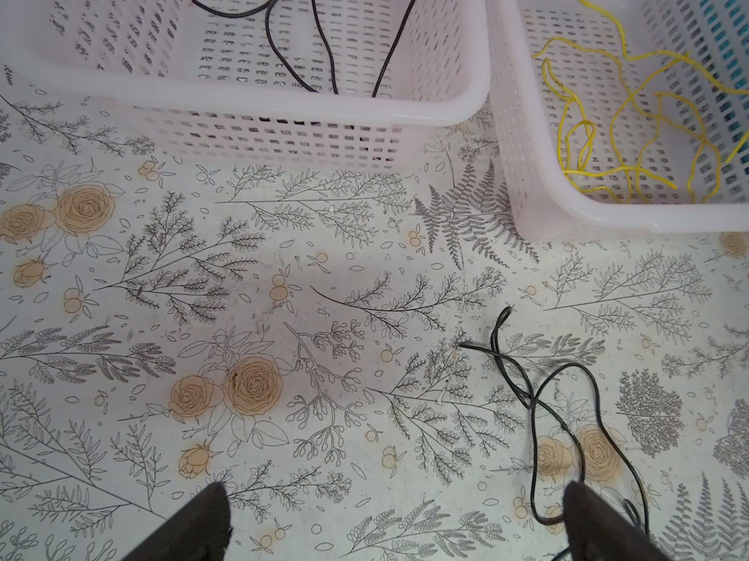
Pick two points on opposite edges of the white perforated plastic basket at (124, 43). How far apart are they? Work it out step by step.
Physical size ≈ 24.0 cm
Opposite edges: (28, 77), (489, 77)
Size in the image = 489 - 28 = 461 px
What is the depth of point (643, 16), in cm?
38.1
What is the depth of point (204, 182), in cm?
27.9
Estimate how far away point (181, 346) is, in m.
0.244
